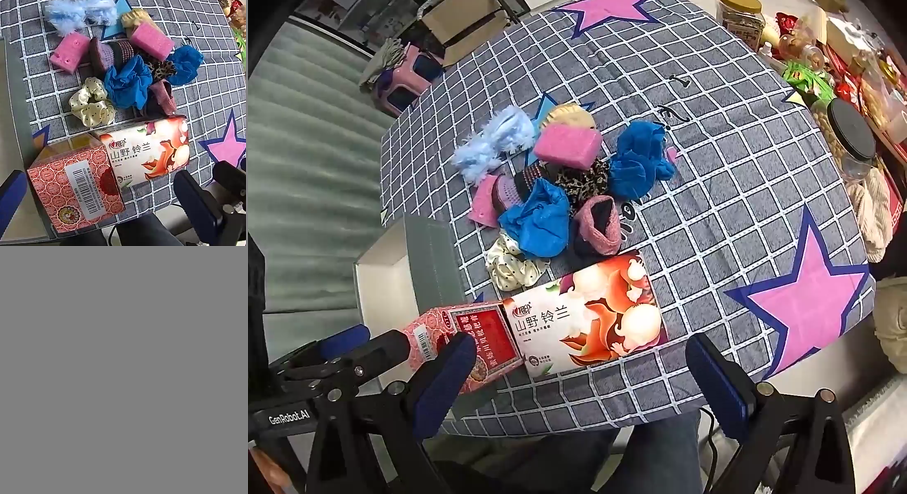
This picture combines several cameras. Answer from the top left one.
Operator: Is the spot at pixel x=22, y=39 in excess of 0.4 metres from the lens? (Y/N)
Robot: N.
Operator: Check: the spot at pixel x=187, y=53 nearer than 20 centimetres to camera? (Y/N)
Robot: N.
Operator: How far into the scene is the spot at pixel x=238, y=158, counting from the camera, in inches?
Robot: About 16.6 inches.
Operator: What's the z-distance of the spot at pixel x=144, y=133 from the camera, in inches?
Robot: About 10.2 inches.
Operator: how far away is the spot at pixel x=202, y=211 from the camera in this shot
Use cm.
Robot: About 7.6 centimetres.
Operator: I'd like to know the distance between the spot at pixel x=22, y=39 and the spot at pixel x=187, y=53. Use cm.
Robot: About 30.2 centimetres.
